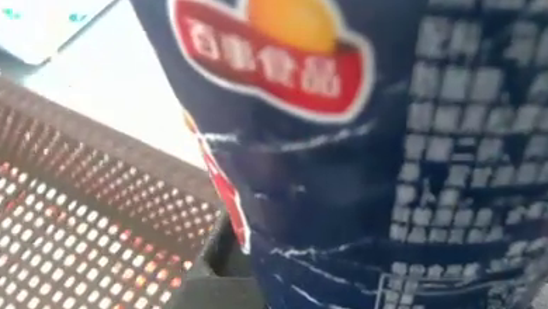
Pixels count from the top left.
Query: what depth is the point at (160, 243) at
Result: roughly 33.0 cm
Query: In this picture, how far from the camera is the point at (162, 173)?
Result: roughly 28.3 cm
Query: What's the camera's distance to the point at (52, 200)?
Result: roughly 37.0 cm
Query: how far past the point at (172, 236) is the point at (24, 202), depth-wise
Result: roughly 5.6 cm
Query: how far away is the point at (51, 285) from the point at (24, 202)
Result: roughly 7.8 cm
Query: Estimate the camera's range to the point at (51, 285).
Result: roughly 32.9 cm
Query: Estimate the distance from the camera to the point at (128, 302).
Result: roughly 31.2 cm
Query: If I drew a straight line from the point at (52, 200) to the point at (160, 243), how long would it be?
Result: roughly 10.1 cm
